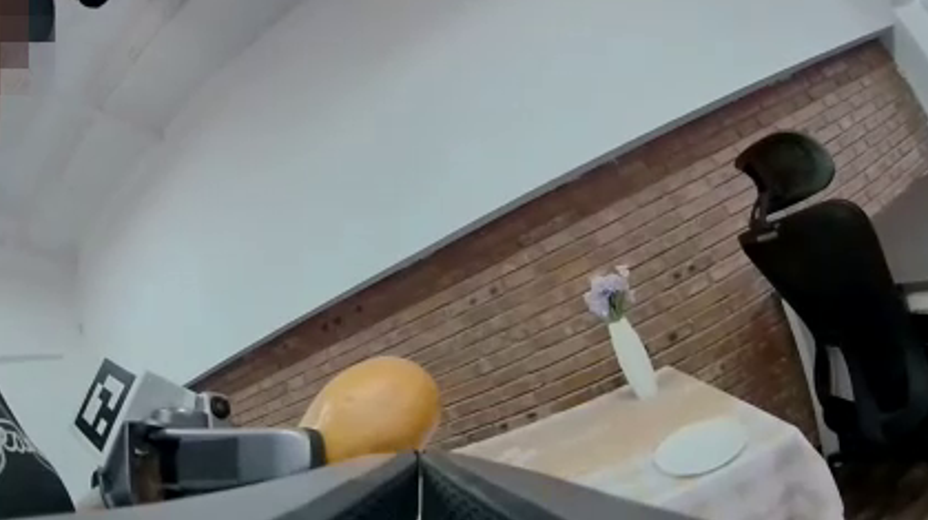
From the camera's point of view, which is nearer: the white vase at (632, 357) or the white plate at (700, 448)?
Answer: Looks like the white plate.
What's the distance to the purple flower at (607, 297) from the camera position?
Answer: Roughly 764 millimetres from the viewpoint.
